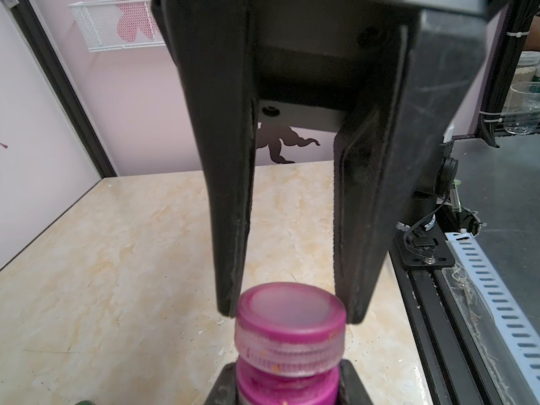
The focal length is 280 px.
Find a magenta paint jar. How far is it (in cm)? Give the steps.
Position in the image: (291, 316)
Endpoints: (236, 372), (338, 378)
Apparent size = √((338 - 236)² + (378 - 372)²) = 102 px
Actual size ≈ 3.0 cm
Distance = focal length × actual size / apparent size = 280 × 3.0 / 102 = 8.2 cm
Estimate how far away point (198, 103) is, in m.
0.07
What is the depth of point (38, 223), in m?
0.62
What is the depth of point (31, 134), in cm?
62.5
